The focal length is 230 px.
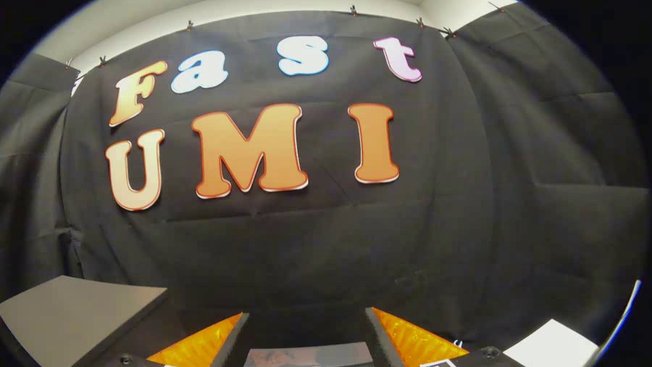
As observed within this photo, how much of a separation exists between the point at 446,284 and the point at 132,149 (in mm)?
1449

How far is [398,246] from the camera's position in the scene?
0.800 meters

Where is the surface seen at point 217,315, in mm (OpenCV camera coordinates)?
(-415, 569, 687)

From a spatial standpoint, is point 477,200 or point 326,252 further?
point 477,200

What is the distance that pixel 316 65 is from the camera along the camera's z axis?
785 millimetres

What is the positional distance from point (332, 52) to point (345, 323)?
1.231 meters

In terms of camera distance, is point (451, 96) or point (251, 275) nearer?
point (251, 275)

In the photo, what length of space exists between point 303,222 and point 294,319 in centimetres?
43.7

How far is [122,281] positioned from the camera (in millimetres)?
628

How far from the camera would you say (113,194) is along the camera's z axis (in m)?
0.639

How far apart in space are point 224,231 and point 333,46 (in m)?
0.922

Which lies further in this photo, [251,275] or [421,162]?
[421,162]

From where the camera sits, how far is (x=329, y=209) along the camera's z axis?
2.521 ft

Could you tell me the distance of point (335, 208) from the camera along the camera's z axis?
30.37 inches

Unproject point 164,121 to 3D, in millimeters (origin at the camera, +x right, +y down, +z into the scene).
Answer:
(-589, -295, 689)

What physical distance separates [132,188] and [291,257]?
684 mm

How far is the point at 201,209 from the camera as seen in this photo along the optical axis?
703 mm

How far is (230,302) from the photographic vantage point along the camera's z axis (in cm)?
69.8

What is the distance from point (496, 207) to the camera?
81.8 centimetres

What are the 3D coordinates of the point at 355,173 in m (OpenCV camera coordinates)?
(0.099, -0.039, 0.785)

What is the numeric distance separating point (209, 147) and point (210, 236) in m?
0.350
